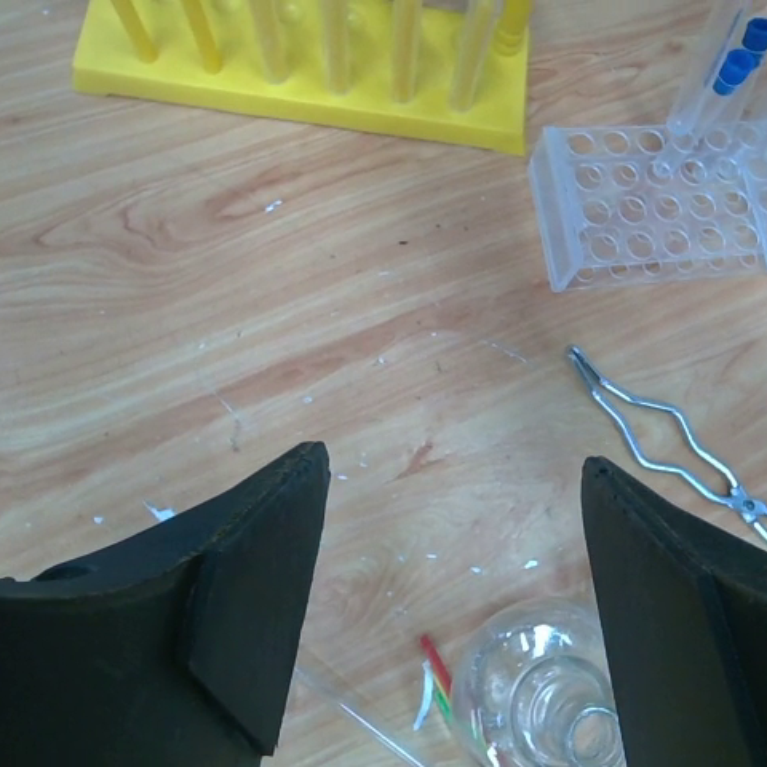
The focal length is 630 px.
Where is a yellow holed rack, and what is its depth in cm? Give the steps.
Pixel: (398, 67)
Opposite edges: (76, 53), (526, 77)
Size in the image = sqrt((526 - 76)**2 + (77 - 53)**2) = 451 px
Real size ~ 23.0 cm
Distance = focal length * real size / size in the image = 630 * 23.0 / 451 = 32.1 cm
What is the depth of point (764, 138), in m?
0.326
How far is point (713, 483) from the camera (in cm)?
31.1
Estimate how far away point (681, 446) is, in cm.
31.4
